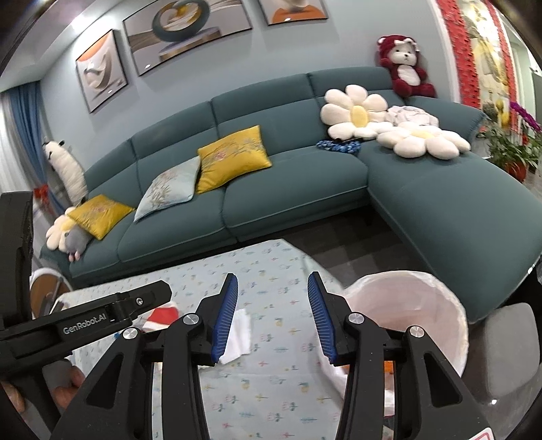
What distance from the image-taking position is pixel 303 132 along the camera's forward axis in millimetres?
1244

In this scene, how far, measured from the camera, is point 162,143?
4.297ft

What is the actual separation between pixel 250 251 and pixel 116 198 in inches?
58.31

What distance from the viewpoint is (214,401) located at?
0.252 metres

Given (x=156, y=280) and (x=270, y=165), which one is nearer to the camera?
(x=156, y=280)

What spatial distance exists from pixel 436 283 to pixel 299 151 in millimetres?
1035

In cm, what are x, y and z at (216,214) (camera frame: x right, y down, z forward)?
(-25.2, -6.0, 93.5)

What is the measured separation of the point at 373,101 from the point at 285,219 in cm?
104.9

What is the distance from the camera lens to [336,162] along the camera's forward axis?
927 mm

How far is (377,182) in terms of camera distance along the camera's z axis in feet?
2.601

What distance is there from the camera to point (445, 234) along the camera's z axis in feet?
1.449

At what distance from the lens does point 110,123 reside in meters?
1.232

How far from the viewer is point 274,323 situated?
362 mm

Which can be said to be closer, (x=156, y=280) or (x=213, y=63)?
(x=156, y=280)

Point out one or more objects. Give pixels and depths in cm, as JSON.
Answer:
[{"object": "tissue", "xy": [237, 335], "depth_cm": 34.9}]

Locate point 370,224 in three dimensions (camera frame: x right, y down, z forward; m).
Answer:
(0.560, -0.018, 1.109)

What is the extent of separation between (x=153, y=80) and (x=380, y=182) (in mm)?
1701

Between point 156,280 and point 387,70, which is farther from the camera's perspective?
point 387,70
